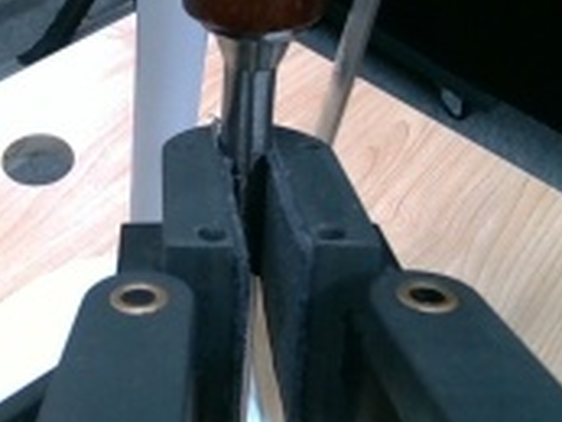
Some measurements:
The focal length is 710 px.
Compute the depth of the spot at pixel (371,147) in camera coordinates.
53.2 cm.

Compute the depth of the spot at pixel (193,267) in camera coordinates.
7.9 cm.

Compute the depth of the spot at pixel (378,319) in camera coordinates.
7.3 cm.

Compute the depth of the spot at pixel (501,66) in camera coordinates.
124.6 cm.

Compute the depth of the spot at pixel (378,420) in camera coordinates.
7.9 cm.

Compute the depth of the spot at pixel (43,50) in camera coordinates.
139.5 cm.

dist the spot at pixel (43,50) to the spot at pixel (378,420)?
145.3 cm.

